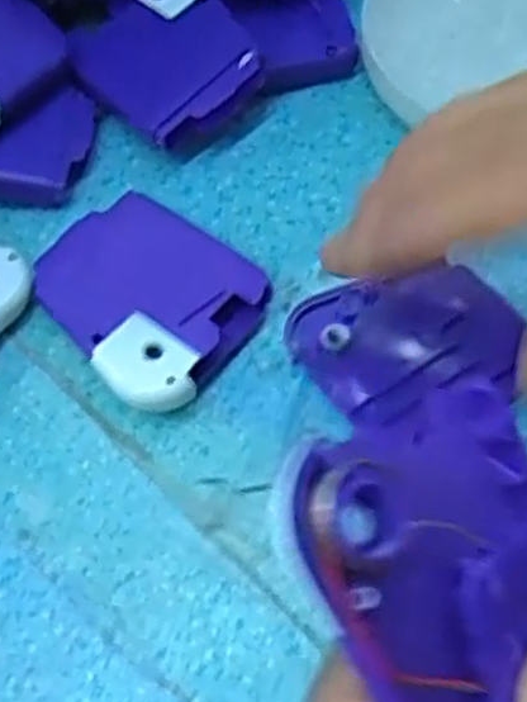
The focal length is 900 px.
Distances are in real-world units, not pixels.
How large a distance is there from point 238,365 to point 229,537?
1.95 inches

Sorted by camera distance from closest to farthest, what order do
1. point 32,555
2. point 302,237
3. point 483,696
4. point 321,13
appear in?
point 483,696, point 32,555, point 302,237, point 321,13

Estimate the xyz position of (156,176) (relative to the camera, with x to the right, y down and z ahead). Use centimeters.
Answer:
(-3.4, -5.5, 28.1)

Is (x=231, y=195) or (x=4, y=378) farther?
(x=231, y=195)

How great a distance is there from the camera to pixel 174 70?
28.0 cm

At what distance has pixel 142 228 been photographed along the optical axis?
263 millimetres

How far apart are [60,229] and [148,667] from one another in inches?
5.14

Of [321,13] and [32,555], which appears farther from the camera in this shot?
[321,13]

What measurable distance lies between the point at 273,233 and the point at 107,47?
3.24 inches

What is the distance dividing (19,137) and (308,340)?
108mm

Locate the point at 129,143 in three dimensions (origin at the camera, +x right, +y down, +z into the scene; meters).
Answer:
(-0.043, -0.067, 0.286)

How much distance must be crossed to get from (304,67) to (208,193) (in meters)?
0.054

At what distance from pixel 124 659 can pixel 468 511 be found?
99mm

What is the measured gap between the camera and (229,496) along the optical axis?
0.233 metres

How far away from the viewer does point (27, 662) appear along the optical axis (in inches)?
8.40

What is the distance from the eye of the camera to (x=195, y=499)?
233 mm

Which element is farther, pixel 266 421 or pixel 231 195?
pixel 231 195

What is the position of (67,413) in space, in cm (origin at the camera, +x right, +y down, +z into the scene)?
(-5.3, 1.7, 24.1)

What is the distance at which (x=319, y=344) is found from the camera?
245 millimetres

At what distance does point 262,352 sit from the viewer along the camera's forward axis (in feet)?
0.831

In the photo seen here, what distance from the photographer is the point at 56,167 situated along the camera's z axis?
268 mm

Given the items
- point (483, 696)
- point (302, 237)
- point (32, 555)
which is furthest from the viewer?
point (302, 237)

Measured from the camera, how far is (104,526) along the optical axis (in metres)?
0.229
